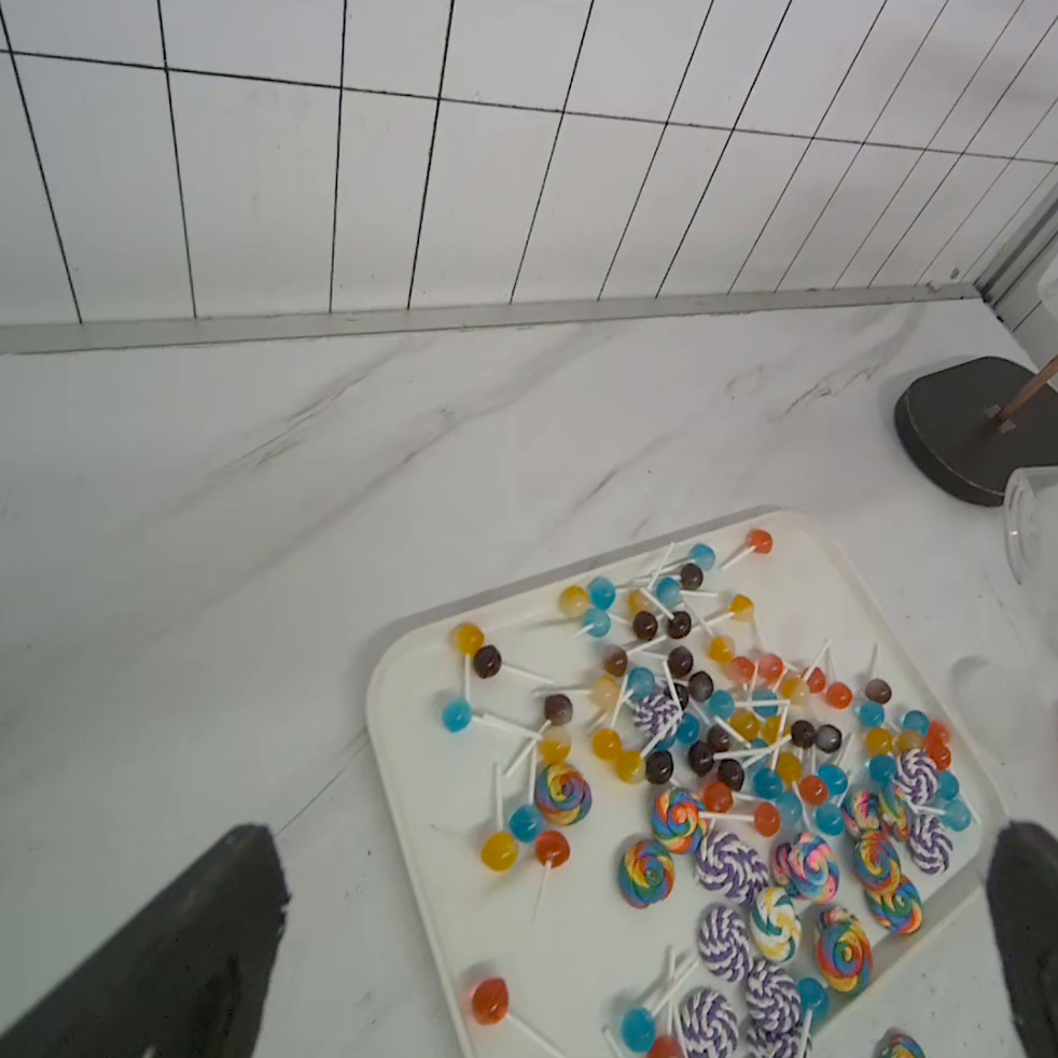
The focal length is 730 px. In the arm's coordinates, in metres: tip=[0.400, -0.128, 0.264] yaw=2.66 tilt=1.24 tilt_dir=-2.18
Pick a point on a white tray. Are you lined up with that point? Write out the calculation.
White tray: at (574, 962)
Spot straight below the gripper: (395, 1052)
Gap right in the image: about 0.066 m
Gap up in the image: about 0.029 m
Image right, in the arm's axes = (cos(yaw), sin(yaw)) = (cos(2.66), sin(2.66)) = (-0.886, 0.463)
Image up, in the arm's axes = (-sin(yaw), cos(yaw)) = (-0.463, -0.886)
Move = gap right * image right + gap up * image up = 0.066 * (-0.886, 0.463) + 0.029 * (-0.463, -0.886) = (-0.072, 0.005) m
Target = tip + move = (0.400, -0.128) + (-0.072, 0.005) = (0.328, -0.123) m
Length of the move = sqrt((-0.072)^2 + 0.005^2) = 0.072 m
Lined up (within 0.02 m)? 0.072 >= 0.02, so no
